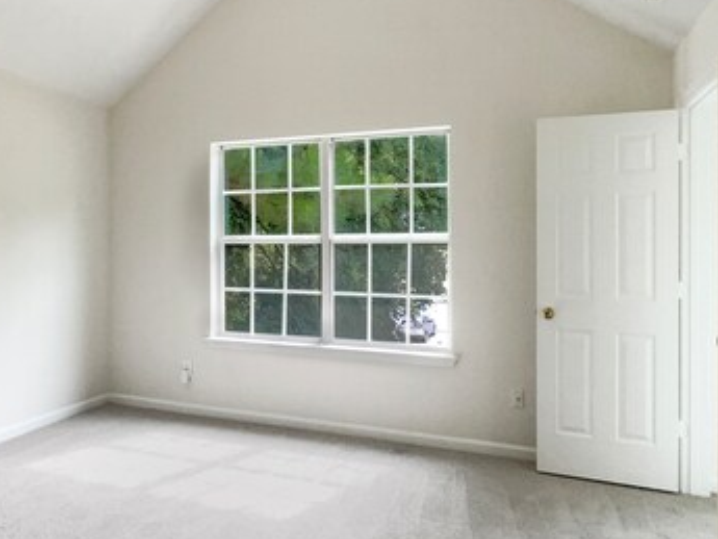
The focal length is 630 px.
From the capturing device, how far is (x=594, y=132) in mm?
3685

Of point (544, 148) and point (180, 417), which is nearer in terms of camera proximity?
point (544, 148)

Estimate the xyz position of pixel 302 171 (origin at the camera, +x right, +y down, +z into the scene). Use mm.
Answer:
(-435, -712, 4760)

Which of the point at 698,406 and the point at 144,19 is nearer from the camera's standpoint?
the point at 698,406

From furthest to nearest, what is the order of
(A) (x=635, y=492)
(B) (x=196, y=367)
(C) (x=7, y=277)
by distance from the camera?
1. (B) (x=196, y=367)
2. (C) (x=7, y=277)
3. (A) (x=635, y=492)

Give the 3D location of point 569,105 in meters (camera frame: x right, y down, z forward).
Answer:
(1.24, -0.96, 4.01)

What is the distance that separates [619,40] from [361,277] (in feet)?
6.97

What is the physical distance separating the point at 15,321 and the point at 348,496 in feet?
8.81

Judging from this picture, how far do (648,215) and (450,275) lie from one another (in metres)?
1.22

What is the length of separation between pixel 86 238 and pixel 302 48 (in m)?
2.22

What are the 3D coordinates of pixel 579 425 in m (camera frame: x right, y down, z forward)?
(1.25, 0.90, 3.61)

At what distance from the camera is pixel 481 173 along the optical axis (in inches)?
164

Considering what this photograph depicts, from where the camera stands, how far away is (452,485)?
11.3 feet

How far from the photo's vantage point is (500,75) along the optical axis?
416 cm

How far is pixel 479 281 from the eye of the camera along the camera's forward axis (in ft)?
13.6

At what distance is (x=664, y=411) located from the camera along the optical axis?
3.45 meters

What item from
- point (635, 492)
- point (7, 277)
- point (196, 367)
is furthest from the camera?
point (196, 367)

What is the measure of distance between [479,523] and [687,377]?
55.6 inches

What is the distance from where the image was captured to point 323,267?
4642mm

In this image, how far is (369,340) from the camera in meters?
4.52

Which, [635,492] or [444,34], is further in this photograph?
[444,34]

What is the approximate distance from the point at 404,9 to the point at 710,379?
9.66 ft

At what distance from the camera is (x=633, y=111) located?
3901 millimetres
